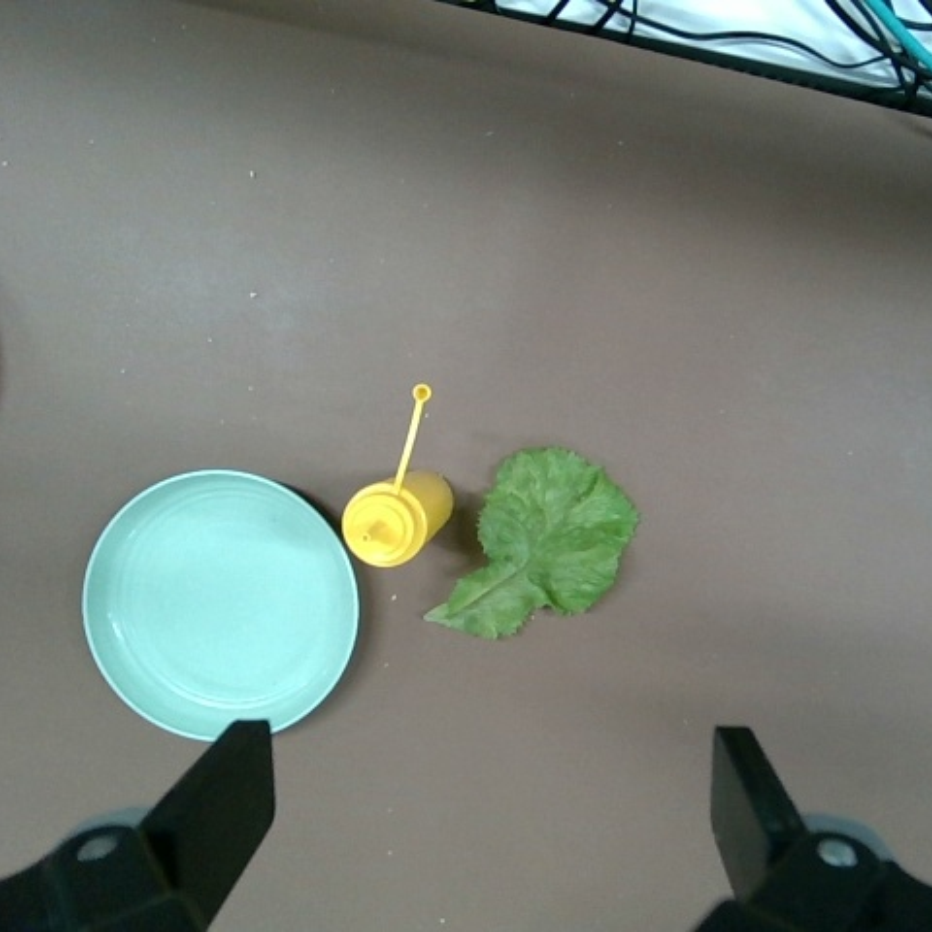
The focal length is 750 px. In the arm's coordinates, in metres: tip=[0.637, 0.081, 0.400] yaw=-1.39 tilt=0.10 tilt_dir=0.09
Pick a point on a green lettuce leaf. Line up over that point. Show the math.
Green lettuce leaf: pixel (544, 540)
Going straight down, the gripper lands at: (524, 544)
Error right in the image ≈ 0.016 m
Error up in the image ≈ 0.002 m
Image right, in the arm's axes = (cos(yaw), sin(yaw)) = (cos(-1.39), sin(-1.39)) = (0.180, -0.984)
Image up, in the arm's axes = (-sin(yaw), cos(yaw)) = (0.984, 0.180)
Move = error right · image right + error up · image up = 0.016 · (0.180, -0.984) + 0.002 · (0.984, 0.180) = (0.005, -0.015) m
Target = tip + move = (0.637, 0.081) + (0.005, -0.015) = (0.642, 0.066) m
Distance to move = √(0.005² + (-0.015)²) = 0.016 m
Already lined up (within 0.02 m)? 0.016 < 0.02, so yes
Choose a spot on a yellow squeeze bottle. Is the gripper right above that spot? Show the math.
Yellow squeeze bottle: pixel (393, 519)
Going straight down, the gripper lands at: (524, 544)
Error right in the image ≈ -0.069 m
Error up in the image ≈ 0.030 m
Image right, in the arm's axes = (cos(yaw), sin(yaw)) = (cos(-1.39), sin(-1.39)) = (0.180, -0.984)
Image up, in the arm's axes = (-sin(yaw), cos(yaw)) = (0.984, 0.180)
Move = error right · image right + error up · image up = -0.069 · (0.180, -0.984) + 0.030 · (0.984, 0.180) = (0.017, 0.073) m
Target = tip + move = (0.637, 0.081) + (0.017, 0.073) = (0.654, 0.154) m
Distance to move = √(0.017² + 0.073²) = 0.075 m
Lined up (within 0.02 m)? 0.075 ≥ 0.02, so no
